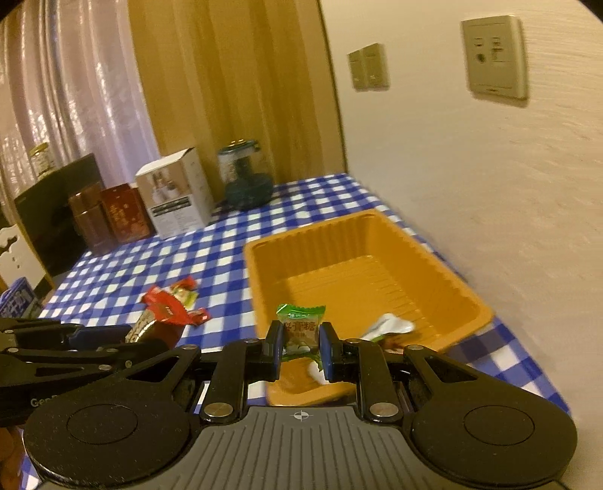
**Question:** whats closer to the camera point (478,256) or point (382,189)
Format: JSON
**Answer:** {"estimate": "point (478,256)"}

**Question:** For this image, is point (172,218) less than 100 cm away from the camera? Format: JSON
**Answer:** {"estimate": true}

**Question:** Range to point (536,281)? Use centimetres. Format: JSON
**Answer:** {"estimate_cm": 21.3}

